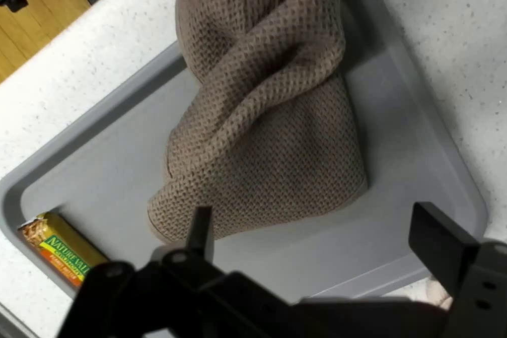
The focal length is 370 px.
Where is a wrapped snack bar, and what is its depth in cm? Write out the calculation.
Position in the image: (63, 252)
Opposite edges: (46, 262), (77, 230)
Apparent span = √((77 - 46)² + (262 - 230)²) = 45 px
Physical span ≈ 4.6 cm
Distance from the camera = focal length × physical span / apparent span = 370 × 4.6 / 45 = 37.8 cm
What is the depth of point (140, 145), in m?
0.339
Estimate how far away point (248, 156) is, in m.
0.274
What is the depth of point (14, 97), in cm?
33.6
